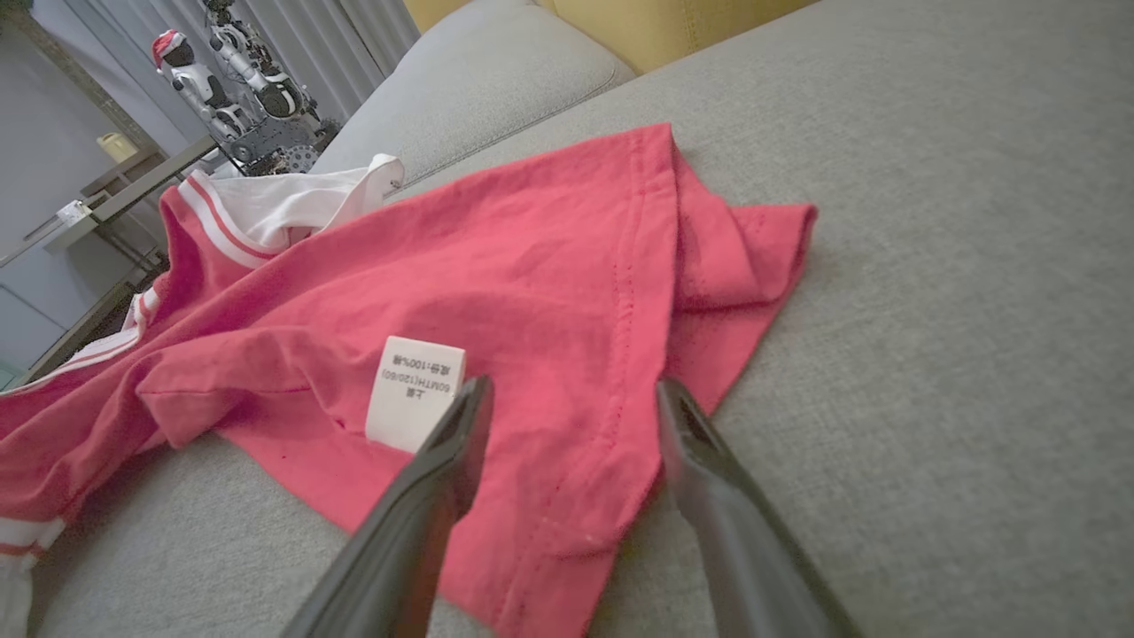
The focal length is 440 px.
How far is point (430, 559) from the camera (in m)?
0.072
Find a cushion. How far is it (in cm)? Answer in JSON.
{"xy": [931, 265], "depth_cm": 10.9}
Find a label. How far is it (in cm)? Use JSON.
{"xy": [415, 389], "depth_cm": 12.2}
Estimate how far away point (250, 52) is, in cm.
219.4
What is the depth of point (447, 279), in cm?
14.5
